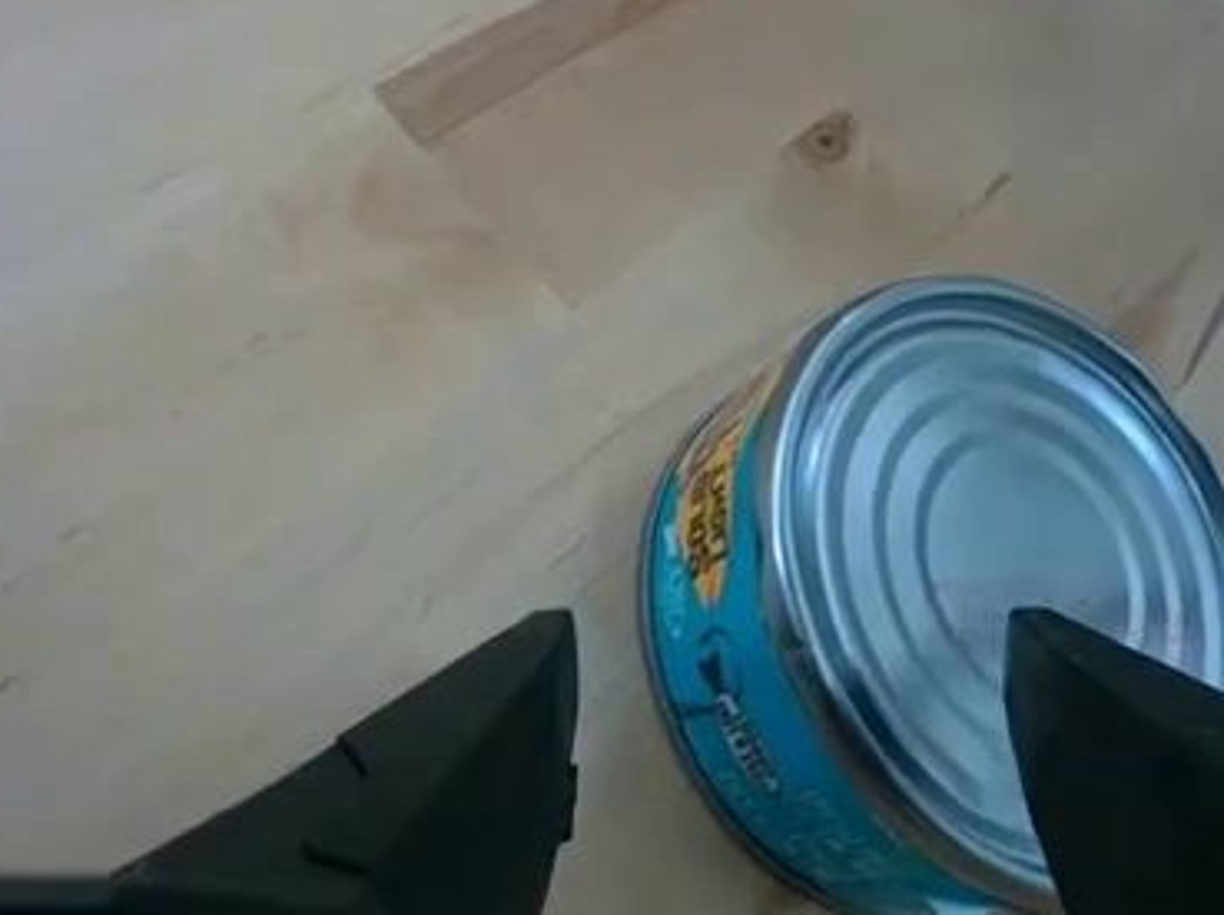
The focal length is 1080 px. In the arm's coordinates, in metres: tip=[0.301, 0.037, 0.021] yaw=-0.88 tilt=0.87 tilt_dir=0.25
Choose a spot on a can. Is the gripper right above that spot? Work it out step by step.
Can: pixel (963, 651)
Going straight down, the gripper lands at: (772, 661)
Offset right in the image ≈ 0.023 m
Offset up in the image ≈ 0.003 m
Image right, in the arm's axes = (cos(yaw), sin(yaw)) = (cos(-0.88), sin(-0.88)) = (0.637, -0.771)
Image up, in the arm's axes = (-sin(yaw), cos(yaw)) = (0.771, 0.637)
Move = offset right × image right + offset up × image up = 0.023 × (0.637, -0.771) + 0.003 × (0.771, 0.637) = (0.017, -0.016) m
Goal = tip + move = (0.301, 0.037) + (0.017, -0.016) = (0.318, 0.021) m
Length of the move = √(0.017² + (-0.016)²) = 0.023 m
Lined up (within 0.02 m)? 0.023 ≥ 0.02, so no
